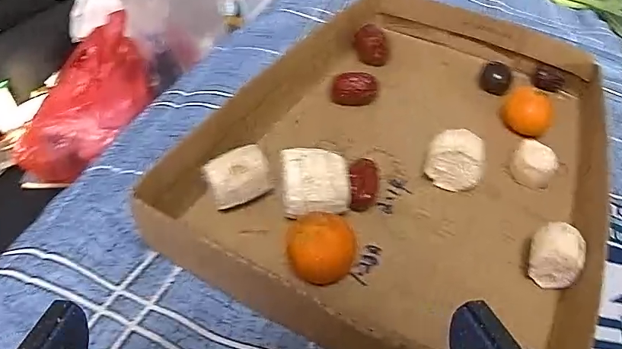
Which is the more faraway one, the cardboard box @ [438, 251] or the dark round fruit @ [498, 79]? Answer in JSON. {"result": "dark round fruit"}
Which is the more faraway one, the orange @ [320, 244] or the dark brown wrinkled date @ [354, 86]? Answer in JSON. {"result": "dark brown wrinkled date"}
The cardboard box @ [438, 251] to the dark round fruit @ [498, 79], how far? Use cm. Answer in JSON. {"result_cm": 16.9}
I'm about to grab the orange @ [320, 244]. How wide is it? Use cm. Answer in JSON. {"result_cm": 3.0}
